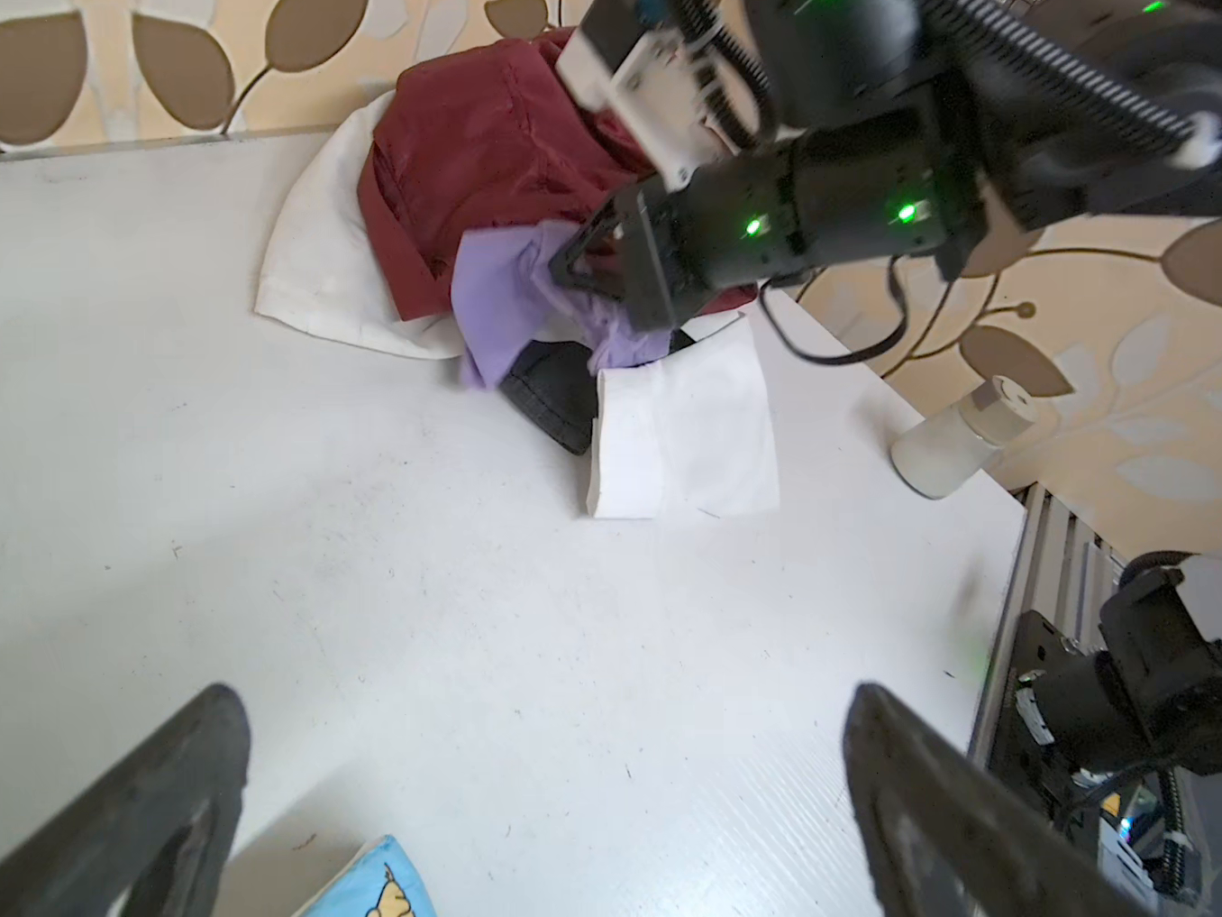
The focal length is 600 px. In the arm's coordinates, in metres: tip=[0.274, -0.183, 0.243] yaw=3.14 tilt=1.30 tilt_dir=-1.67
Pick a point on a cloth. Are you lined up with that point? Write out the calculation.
Cloth: at (686, 453)
Going straight down, the gripper lands: below the picture
Gap right in the picture ~ 0.181 m
Gap up in the picture ~ 0.250 m
Picture right, in the arm's axes = (cos(yaw), sin(yaw)) = (cos(3.14), sin(3.14)) = (-1.000, 0.002)
Picture up, in the arm's axes = (-sin(yaw), cos(yaw)) = (-0.002, -1.000)
Move = gap right * picture right + gap up * picture up = 0.181 * (-1.000, 0.002) + 0.250 * (-0.002, -1.000) = (-0.181, -0.250) m
Goal = tip + move = (0.274, -0.183) + (-0.181, -0.250) = (0.093, -0.433) m
Distance to move = sqrt((-0.181)**2 + (-0.250)**2) = 0.309 m
Lined up (within 0.02 m)? 0.309 >= 0.02, so no
